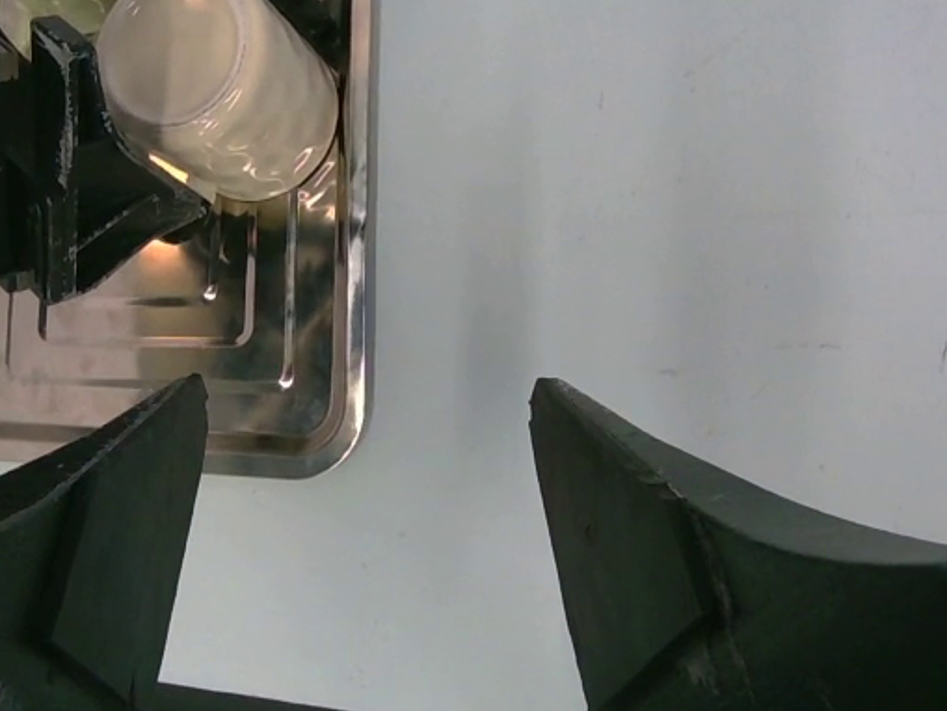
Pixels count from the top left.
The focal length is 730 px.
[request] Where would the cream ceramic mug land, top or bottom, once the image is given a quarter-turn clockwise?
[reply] top
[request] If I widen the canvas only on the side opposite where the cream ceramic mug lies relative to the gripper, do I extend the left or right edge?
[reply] right
